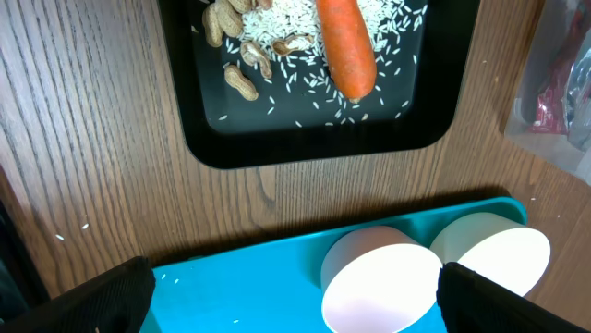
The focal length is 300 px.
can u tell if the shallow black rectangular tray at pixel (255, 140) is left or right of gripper Compared with the jaws, the shallow black rectangular tray at pixel (255, 140) is off to the left.
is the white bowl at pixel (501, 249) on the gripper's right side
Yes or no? yes
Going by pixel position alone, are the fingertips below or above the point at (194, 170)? The fingertips appear below the point at (194, 170) in the image.
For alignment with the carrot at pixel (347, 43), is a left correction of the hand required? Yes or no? no
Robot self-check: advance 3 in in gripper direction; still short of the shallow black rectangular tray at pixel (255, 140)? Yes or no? yes
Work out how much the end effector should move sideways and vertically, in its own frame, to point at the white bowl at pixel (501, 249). The in-plane displacement from the gripper axis to the white bowl at pixel (501, 249) amounts to 19.5 cm right and 12.1 cm down.
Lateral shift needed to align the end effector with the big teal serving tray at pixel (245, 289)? I need to move sideways to line up with the big teal serving tray at pixel (245, 289), and the move is 5.1 cm left.
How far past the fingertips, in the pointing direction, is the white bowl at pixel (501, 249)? To be level with the white bowl at pixel (501, 249), the gripper must still advance 14.9 cm.
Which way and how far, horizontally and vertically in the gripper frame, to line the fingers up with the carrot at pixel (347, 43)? The in-plane displacement from the gripper axis to the carrot at pixel (347, 43) amounts to 3.2 cm right and 6.0 cm up.
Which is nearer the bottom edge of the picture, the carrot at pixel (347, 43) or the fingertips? The fingertips are closer to the bottom edge than the carrot at pixel (347, 43).
